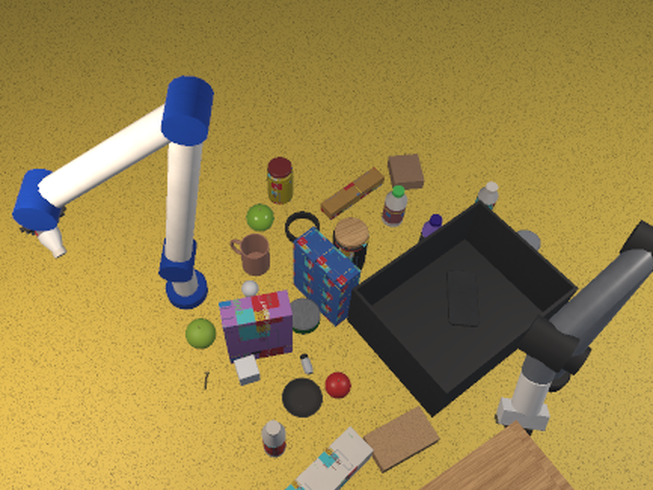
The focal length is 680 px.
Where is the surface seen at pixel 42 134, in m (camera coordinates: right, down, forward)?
(-0.843, -0.327, 1.934)

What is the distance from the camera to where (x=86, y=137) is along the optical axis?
193.4cm

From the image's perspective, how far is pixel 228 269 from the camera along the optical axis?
1.73 meters

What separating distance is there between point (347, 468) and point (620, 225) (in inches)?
38.80

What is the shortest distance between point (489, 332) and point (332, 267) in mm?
444

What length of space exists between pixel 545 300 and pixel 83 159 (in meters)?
1.12

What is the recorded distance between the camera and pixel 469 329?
1676 millimetres

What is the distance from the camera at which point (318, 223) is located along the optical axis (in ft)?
5.86

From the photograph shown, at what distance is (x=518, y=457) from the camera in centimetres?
111.8

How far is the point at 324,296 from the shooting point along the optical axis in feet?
5.21

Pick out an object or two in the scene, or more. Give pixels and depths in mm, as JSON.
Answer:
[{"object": "bottle", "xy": [273, 439], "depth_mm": 1400}, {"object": "mug", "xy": [254, 249], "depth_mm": 1745}, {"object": "box", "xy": [258, 326], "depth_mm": 1454}]

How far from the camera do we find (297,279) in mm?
1668

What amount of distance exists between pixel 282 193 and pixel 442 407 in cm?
67.0

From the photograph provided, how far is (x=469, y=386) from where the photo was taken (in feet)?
5.21

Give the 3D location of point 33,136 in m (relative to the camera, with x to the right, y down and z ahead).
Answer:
(-0.869, -0.322, 1.929)
